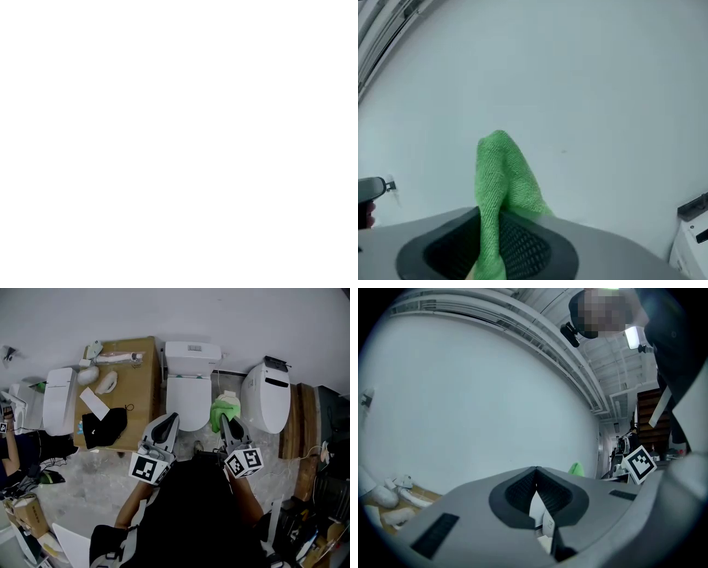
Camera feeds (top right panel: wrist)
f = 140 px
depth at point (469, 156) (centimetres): 80
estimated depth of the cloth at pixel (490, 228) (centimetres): 9
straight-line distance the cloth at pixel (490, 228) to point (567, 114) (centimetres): 67
